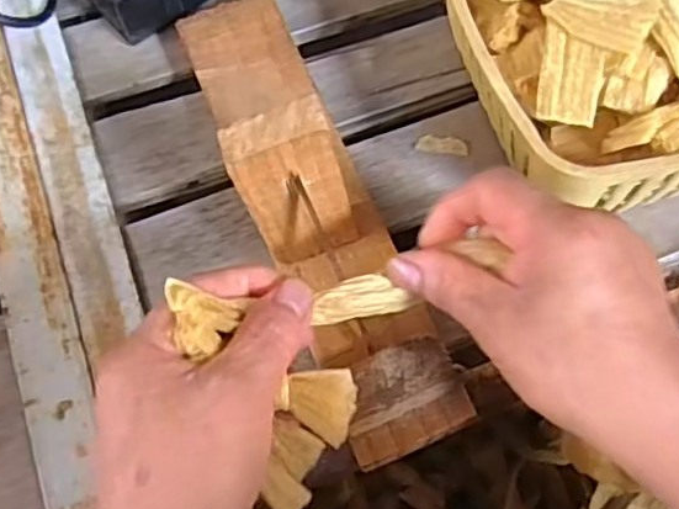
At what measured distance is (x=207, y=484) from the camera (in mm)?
256

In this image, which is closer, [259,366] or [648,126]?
[259,366]

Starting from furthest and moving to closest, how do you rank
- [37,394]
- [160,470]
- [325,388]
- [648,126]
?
1. [37,394]
2. [648,126]
3. [325,388]
4. [160,470]

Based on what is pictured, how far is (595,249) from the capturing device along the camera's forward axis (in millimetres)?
264

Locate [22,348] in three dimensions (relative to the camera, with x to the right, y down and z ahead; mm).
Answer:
(-158, 47, 397)

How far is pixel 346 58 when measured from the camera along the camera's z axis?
465mm

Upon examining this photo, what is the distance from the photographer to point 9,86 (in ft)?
1.540

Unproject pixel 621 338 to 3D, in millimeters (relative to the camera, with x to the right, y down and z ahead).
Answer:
(98, 29, 258)

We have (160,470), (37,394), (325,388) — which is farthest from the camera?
(37,394)

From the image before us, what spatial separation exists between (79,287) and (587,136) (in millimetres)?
270

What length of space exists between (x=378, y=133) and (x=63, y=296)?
0.193 m

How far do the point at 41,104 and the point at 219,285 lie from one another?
225mm

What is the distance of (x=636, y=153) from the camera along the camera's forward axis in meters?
0.353

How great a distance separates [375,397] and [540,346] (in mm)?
100

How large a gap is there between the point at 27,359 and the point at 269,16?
23.0 cm

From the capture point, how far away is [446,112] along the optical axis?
44.2cm

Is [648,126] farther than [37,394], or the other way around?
[37,394]

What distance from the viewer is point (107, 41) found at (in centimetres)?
48.2

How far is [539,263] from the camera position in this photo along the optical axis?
0.269m

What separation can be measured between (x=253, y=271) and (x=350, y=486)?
12.13 inches

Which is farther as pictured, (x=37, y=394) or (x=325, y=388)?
(x=37, y=394)

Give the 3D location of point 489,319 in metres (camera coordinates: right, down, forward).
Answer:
(0.057, 0.024, 0.284)

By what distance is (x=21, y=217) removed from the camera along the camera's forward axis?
0.431m
